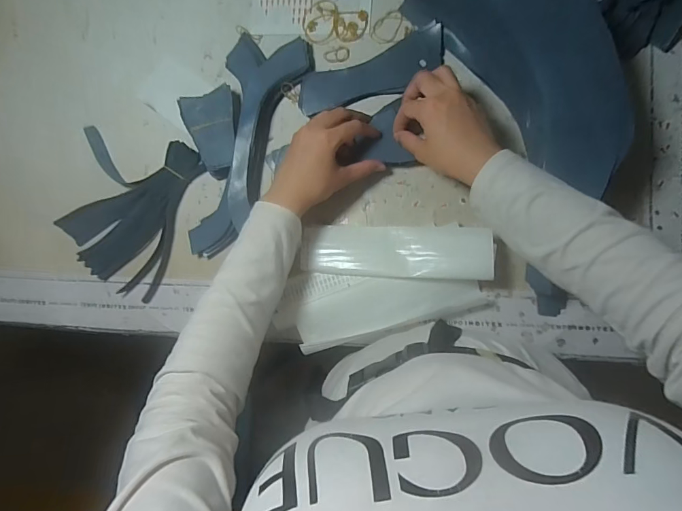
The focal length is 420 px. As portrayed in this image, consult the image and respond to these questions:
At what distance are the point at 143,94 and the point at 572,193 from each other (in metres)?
0.501

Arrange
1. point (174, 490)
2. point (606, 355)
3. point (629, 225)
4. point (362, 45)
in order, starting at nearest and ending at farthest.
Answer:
1. point (174, 490)
2. point (629, 225)
3. point (606, 355)
4. point (362, 45)

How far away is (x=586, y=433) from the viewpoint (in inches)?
7.01

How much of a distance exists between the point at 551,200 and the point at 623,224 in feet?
0.177

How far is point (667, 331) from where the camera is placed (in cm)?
29.6

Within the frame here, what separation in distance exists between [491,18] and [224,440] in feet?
1.512

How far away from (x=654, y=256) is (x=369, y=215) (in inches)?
10.66

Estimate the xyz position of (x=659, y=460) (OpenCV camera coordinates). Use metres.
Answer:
(0.124, 0.080, 0.162)

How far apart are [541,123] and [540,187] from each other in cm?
9.1

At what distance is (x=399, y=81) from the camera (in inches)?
18.79

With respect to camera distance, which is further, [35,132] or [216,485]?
[35,132]

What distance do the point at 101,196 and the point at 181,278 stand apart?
0.468 feet

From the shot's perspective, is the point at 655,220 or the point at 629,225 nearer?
the point at 629,225

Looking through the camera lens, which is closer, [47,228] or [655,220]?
[655,220]

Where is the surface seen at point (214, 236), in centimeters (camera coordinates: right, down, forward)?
(-14.9, -2.2, 49.0)

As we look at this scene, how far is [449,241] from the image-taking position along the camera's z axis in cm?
43.3

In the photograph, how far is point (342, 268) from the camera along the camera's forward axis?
457mm

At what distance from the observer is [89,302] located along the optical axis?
20.72 inches

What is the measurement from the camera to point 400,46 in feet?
1.567

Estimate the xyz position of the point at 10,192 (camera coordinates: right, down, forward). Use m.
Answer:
(-0.426, -0.081, 0.537)

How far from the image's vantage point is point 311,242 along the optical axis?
46.6 centimetres

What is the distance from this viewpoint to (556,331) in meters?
0.445

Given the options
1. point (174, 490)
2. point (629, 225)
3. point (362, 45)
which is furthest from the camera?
point (362, 45)
